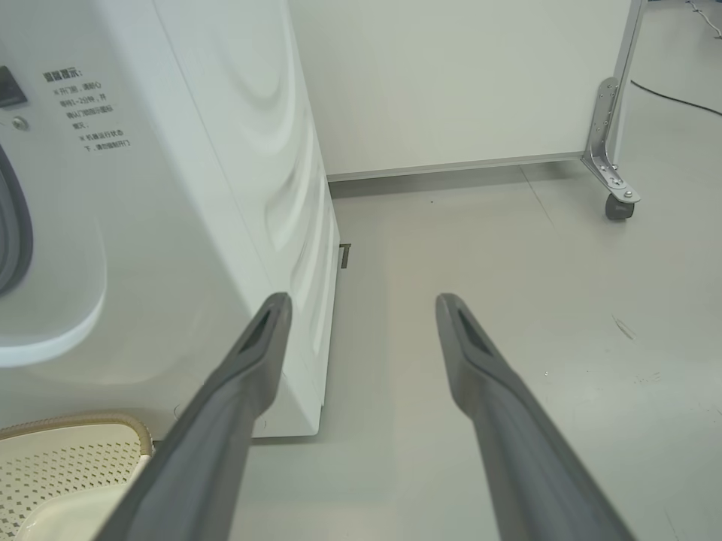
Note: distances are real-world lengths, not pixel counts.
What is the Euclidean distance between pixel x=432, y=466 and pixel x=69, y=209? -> Roughly 17.9in
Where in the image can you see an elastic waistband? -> Elastic waistband not visible
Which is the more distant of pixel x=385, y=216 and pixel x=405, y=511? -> Pixel x=385, y=216
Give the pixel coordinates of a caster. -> x=617, y=205
